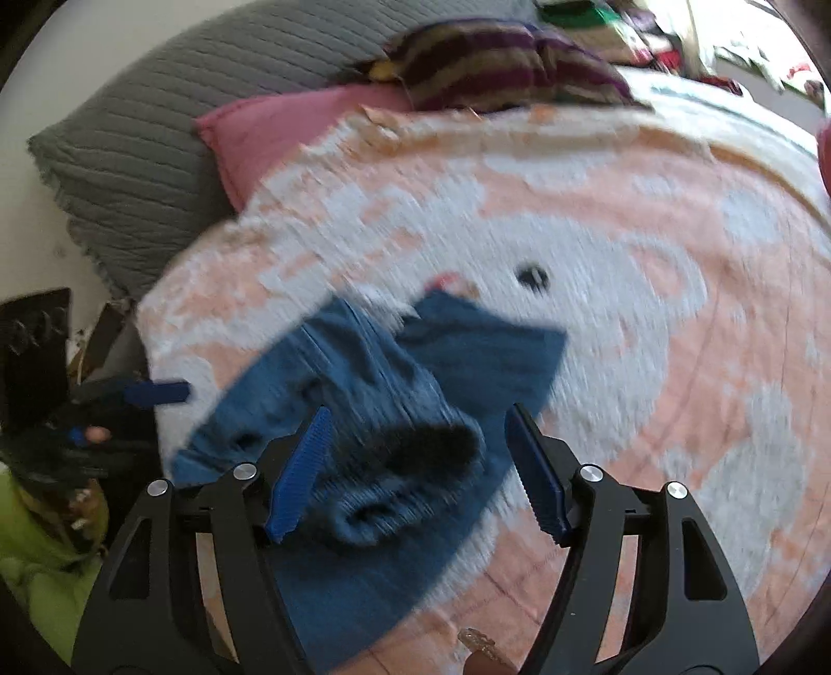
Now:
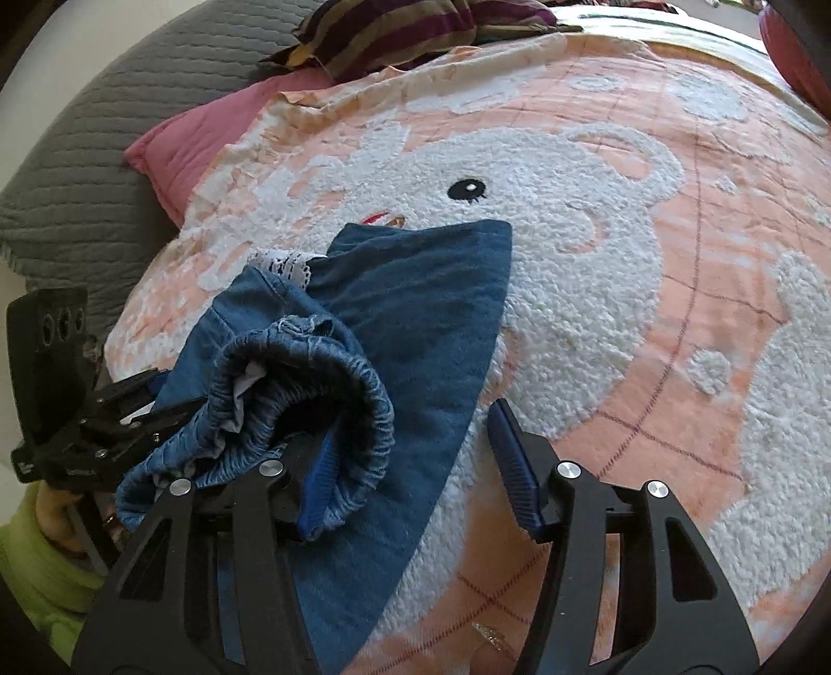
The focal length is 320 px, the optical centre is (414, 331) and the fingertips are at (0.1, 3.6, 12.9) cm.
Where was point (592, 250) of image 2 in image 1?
[618, 357]
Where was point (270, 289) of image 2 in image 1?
[361, 329]
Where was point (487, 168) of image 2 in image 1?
[552, 260]
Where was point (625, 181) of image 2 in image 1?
[657, 298]
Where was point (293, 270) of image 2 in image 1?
[385, 317]
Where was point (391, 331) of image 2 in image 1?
[465, 393]
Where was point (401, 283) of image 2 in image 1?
[477, 356]
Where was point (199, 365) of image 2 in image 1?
[281, 375]
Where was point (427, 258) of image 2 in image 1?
[501, 342]
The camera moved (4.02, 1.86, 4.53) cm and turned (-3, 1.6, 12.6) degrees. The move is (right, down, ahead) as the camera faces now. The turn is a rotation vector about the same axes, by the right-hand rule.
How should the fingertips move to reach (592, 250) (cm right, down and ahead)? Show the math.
Same point in image 1: (618, 357)
Lens distortion: too large to triangulate
Estimated depth ≈ 13.4 cm
Right of the camera ≈ 8.6 cm
Down from the camera ≈ -3.9 cm
From the fingertips = (right, down, depth) - fingertips = (8.6, -3.9, 13.4) - (0.1, 3.6, 12.9) = (8.5, -7.5, 0.5) cm
Is that point where the fingertips would close? no
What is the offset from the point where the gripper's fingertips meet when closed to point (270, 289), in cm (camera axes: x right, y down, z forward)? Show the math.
Same point in image 1: (361, 329)
Lens distortion: too large to triangulate
Estimated depth ≈ 15.8 cm
Right of the camera ≈ -7.7 cm
Down from the camera ≈ -2.2 cm
From the fingertips = (right, down, depth) - fingertips = (-7.7, -2.2, 15.8) - (0.1, 3.6, 12.9) = (-7.8, -5.8, 2.9) cm
Is that point where the fingertips would close? no
